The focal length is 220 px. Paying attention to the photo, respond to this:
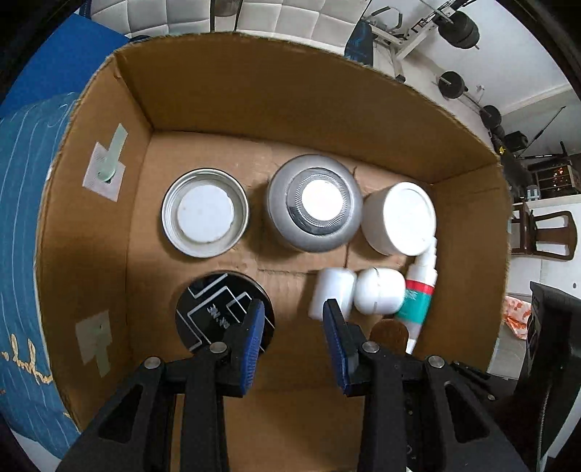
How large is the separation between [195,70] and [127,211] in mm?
121

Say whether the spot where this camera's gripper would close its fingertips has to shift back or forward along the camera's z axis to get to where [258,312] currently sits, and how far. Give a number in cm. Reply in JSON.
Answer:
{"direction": "back", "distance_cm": 2.6}

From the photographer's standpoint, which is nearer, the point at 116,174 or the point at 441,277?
the point at 116,174

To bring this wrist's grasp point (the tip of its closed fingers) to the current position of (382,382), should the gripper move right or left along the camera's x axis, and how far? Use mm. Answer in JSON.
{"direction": "right", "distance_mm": 30}

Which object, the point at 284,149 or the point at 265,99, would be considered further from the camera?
the point at 284,149

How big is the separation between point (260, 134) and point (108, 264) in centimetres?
16.4

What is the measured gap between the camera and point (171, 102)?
0.124 metres

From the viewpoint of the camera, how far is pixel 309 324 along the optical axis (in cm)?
19.5

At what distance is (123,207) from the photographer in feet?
0.455

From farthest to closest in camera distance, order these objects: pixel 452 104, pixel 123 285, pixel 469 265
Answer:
pixel 452 104 > pixel 469 265 > pixel 123 285

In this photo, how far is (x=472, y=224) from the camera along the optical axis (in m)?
0.177

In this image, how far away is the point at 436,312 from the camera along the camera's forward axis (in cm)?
21.3

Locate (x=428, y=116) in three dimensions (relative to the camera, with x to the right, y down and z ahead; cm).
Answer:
(10.0, -9.5, 12.0)

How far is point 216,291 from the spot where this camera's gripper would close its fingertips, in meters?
0.054

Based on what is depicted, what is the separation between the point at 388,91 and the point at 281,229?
117mm

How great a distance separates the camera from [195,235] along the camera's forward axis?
14.8 centimetres

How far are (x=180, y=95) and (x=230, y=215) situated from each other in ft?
0.328

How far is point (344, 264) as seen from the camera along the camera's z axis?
204 millimetres

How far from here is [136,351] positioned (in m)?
0.154

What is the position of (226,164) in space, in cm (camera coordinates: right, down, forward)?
(-5.6, -7.0, 17.6)

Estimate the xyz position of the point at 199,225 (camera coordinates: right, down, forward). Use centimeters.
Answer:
(-6.6, -1.5, 14.9)

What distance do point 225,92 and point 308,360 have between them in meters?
0.234

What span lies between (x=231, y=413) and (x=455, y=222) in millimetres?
292

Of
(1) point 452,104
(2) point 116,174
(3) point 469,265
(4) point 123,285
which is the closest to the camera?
(2) point 116,174

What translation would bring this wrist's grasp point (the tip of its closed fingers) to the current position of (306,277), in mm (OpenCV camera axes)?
(13, -7, 64)

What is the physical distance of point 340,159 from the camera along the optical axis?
0.203 m

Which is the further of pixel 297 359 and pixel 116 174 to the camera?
pixel 297 359
